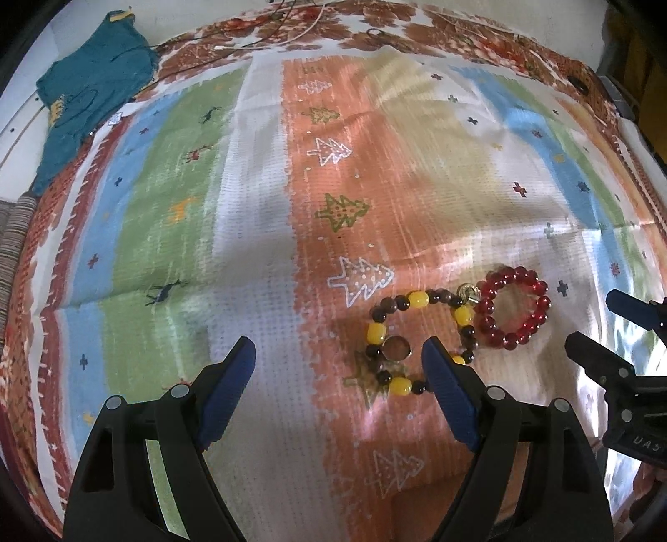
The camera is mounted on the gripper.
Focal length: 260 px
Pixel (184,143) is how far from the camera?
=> approx. 9.2 in
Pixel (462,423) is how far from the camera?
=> approx. 2.7 in
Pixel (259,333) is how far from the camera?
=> approx. 6.1 in
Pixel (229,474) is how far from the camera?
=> approx. 4.6 in
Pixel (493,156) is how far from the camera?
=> approx. 8.7 in
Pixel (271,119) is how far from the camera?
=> approx. 9.4 in
